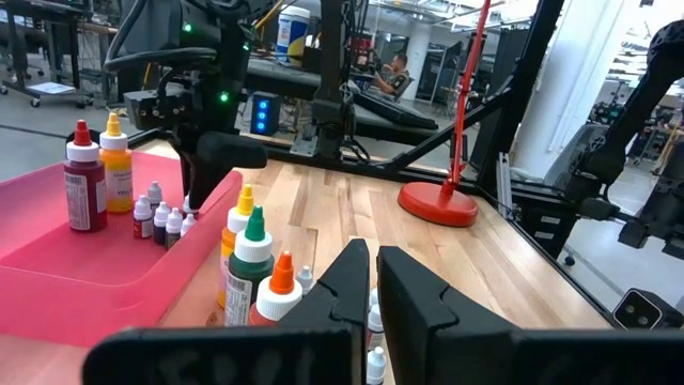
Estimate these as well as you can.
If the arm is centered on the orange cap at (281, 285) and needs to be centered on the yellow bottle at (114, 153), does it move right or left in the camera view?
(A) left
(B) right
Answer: (A) left
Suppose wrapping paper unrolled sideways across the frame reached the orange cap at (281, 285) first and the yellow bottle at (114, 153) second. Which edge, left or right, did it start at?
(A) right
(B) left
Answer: (A) right
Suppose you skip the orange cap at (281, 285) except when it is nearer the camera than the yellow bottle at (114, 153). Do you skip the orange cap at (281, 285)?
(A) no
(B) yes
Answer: (A) no
